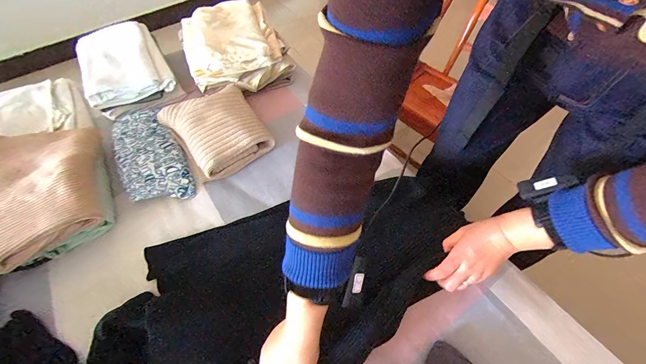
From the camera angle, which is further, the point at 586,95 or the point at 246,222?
the point at 246,222

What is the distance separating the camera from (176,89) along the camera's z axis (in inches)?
29.23

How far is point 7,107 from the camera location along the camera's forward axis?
69.7cm

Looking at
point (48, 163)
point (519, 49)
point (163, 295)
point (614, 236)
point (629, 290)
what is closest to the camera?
point (614, 236)

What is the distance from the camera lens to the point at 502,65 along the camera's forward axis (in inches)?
18.65

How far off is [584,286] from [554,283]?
0.367ft

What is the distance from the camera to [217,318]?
468 mm

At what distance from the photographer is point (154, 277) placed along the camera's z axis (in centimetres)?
50.3

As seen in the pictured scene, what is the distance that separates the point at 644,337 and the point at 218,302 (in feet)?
5.14

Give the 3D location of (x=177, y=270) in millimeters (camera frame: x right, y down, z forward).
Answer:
(-250, 153, 504)

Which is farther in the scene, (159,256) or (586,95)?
(159,256)

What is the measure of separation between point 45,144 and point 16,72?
1.69m

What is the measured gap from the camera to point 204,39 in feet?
2.33

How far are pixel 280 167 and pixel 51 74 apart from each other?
1554mm

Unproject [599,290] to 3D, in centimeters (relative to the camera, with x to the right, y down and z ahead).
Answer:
(123.1, 48.2, 130.3)

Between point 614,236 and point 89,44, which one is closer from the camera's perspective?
point 614,236

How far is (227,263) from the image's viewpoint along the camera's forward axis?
1.684 feet

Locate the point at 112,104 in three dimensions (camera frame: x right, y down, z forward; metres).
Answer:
(-0.492, -0.181, 0.684)

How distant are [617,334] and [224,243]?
1.58 meters

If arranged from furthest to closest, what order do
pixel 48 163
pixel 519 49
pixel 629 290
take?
pixel 629 290, pixel 48 163, pixel 519 49

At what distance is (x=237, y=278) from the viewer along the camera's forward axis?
501 millimetres

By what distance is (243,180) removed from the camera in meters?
0.62

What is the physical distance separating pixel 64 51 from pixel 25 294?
1.72 m
